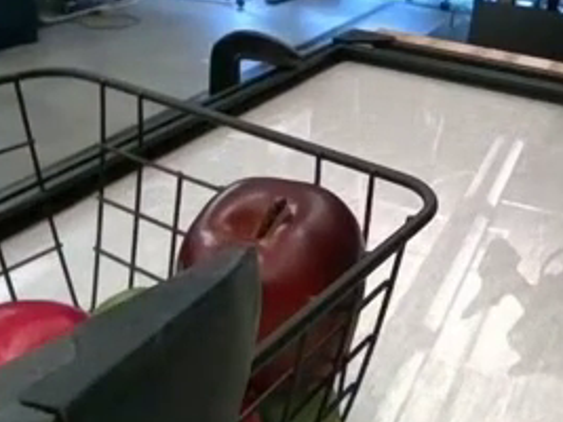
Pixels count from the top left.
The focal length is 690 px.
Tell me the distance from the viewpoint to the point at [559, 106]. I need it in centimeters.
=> about 69.3 cm
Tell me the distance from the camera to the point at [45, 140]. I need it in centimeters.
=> about 257.6 cm
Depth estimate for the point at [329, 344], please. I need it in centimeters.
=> about 24.0 cm
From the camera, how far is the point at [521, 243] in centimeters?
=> about 45.5 cm
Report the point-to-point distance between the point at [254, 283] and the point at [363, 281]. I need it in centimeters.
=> about 12.1 cm
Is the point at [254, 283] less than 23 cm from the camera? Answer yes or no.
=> yes
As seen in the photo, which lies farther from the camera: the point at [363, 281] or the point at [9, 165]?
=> the point at [9, 165]
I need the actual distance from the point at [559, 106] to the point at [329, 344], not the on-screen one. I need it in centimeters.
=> about 55.7 cm
